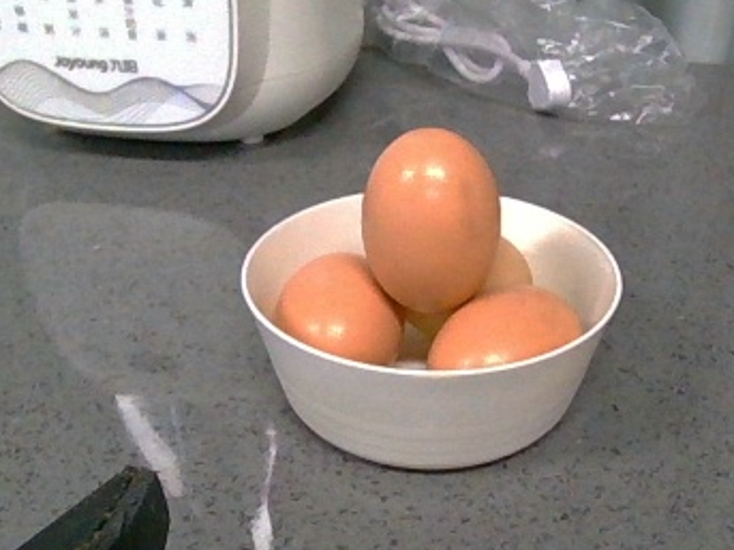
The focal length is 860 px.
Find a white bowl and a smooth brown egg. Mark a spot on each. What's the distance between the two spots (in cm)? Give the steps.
White bowl: at (399, 416), depth ≈ 23.4 cm
Smooth brown egg: at (518, 324), depth ≈ 25.0 cm
Gap across the image ≈ 4.2 cm
Depth gap = 25.0 − 23.4 = 1.6 cm
Total distance = √(gap across the image² + depth gap²) = √(4.2² + 1.6²) = 4.5 cm
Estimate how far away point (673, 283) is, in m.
0.362
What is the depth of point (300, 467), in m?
0.256
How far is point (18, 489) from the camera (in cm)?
24.7
